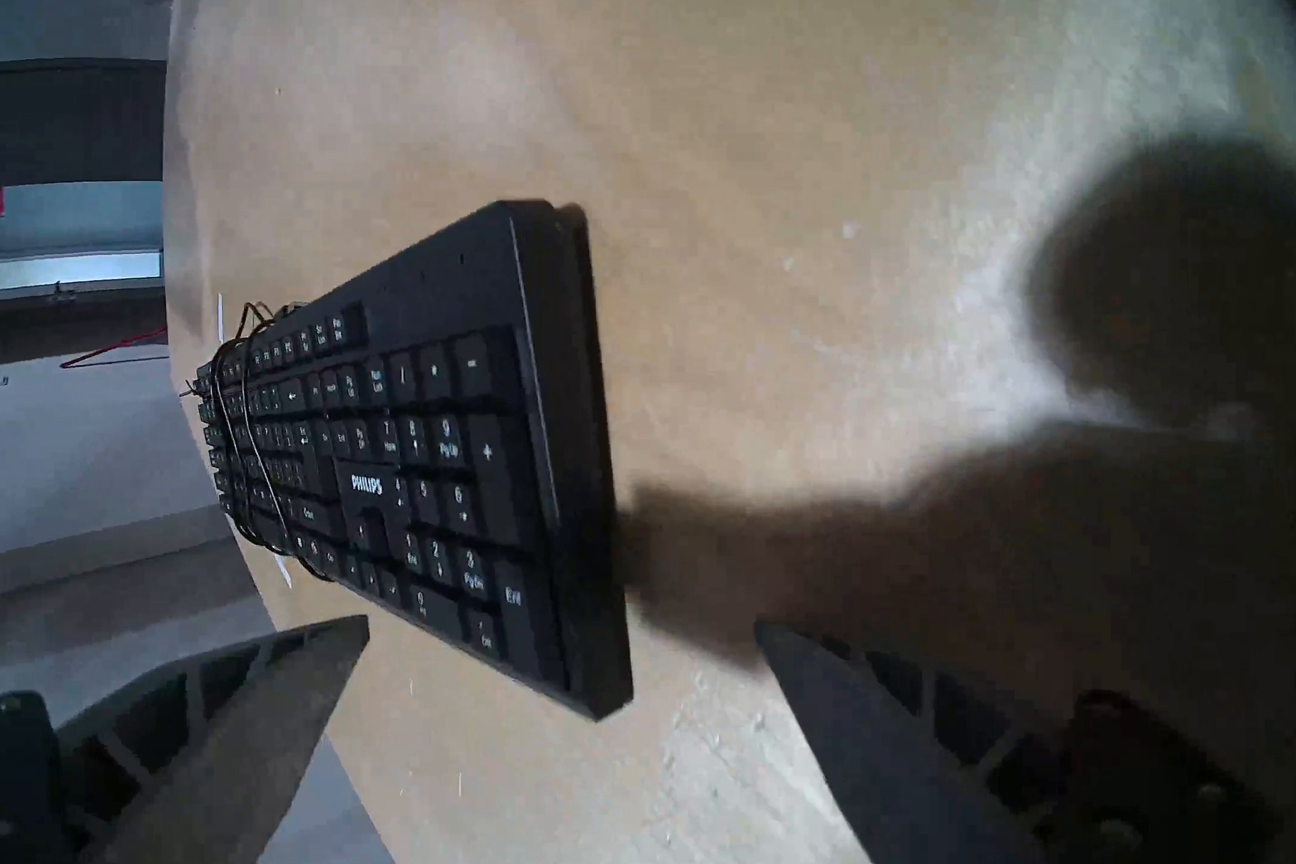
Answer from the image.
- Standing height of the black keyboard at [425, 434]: 3 cm
